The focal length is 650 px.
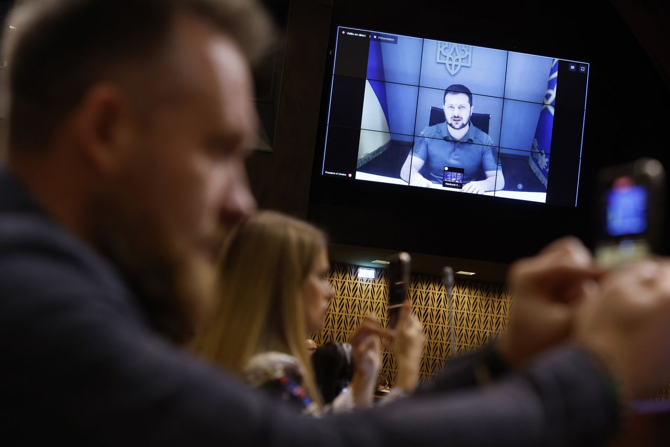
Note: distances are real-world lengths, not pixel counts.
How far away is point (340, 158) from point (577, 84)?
11.5 ft

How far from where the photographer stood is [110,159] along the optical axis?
0.62 m

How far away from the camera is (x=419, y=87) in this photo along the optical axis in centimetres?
880

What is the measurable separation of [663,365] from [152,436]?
1.40ft

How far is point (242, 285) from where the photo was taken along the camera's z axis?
215cm

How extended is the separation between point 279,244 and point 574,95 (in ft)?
26.0

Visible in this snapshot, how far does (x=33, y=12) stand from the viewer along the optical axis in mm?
709

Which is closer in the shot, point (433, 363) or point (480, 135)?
point (480, 135)

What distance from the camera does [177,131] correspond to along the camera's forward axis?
634mm

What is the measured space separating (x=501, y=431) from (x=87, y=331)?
307 mm

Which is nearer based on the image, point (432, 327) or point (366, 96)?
point (366, 96)

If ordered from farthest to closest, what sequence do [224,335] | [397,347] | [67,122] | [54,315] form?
[397,347], [224,335], [67,122], [54,315]

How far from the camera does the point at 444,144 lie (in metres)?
8.76

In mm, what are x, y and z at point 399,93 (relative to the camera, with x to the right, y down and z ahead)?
(870, -1748, 8766)

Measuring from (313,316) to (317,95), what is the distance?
6603 mm

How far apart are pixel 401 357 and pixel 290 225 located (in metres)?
1.05

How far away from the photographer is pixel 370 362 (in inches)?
115

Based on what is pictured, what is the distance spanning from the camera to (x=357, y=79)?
28.6ft

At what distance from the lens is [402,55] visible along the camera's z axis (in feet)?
29.0

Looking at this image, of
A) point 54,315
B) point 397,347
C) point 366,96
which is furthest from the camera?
point 366,96

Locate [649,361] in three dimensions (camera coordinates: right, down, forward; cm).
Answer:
(27, 12, 55)

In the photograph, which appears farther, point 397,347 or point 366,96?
point 366,96

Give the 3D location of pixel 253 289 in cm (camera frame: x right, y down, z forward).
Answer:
(-27, 22, 214)
